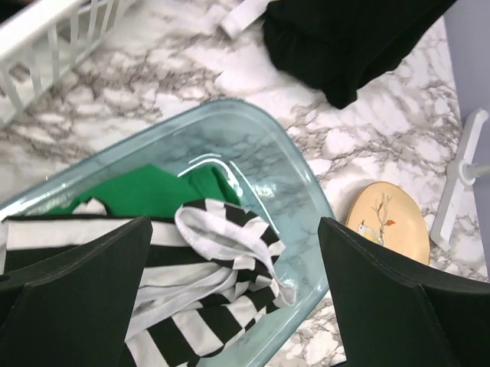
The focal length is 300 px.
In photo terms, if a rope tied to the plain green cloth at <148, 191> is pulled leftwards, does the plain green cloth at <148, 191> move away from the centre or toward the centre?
away from the centre

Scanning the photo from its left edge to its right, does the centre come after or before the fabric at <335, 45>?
before

